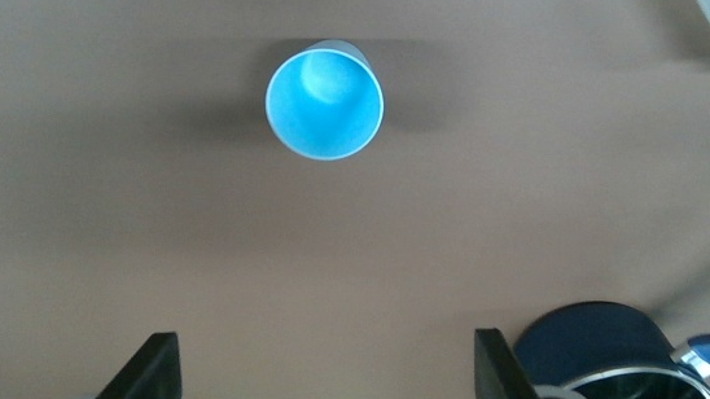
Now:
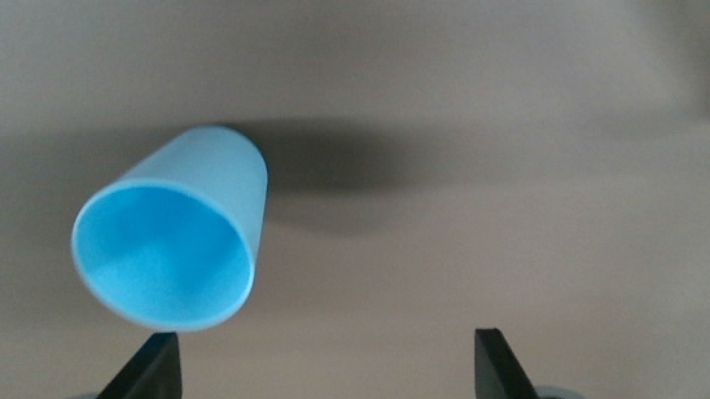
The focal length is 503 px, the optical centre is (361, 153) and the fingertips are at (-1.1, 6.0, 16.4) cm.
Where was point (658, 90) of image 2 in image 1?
[639, 36]
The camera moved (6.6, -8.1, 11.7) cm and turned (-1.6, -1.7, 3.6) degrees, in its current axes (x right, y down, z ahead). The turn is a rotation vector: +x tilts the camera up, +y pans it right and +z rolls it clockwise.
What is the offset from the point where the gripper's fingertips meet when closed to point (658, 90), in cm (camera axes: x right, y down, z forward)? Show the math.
Match in image 1: (639, 36)
Lens distortion: small
Corrected for the turn = (639, 36) rotated by (1.6, 1.7, -3.6) degrees = (652, 1)
Parallax in y = 1 − 90 = -89 px
Pixels from centre = 1 − 153 = -152 px
Depth = (focal length × move down − pixels from centre × move ahead) ÷ parallax = (503 × (-8.1) − (-152) × 11.7) ÷ (-89) = (-4074.3 − (-1778.4)) ÷ (-89) = -2295.9 ÷ (-89) = 25.8 cm
Right of the camera = (x − centre x) × depth ÷ focal length = (658 − 361) × 25.8 ÷ 503 = 15.2 cm
Down from the camera = (y − centre y) × depth ÷ focal length = (90 − 153) × 25.8 ÷ 503 = -3.2 cm
Offset = (right, down, depth) − fingertips = (15.2, -3.2, 25.8) − (-1.1, 6.0, 16.4) = (16.3, -9.2, 9.4) cm
Would the fingertips close on that exact spot? no
